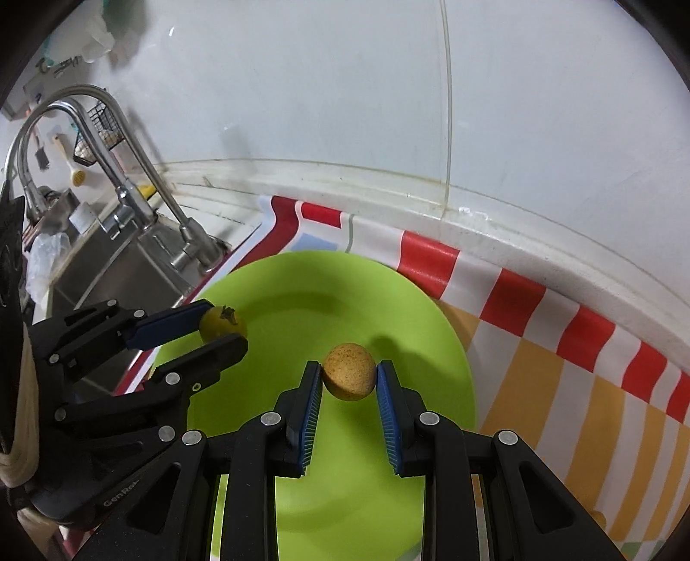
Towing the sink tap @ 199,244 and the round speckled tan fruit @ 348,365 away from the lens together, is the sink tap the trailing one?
No
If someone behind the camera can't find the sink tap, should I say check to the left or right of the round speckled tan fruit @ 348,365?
Left
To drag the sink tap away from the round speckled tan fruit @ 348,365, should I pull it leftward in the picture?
Yes
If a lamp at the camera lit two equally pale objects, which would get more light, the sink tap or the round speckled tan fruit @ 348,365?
The round speckled tan fruit
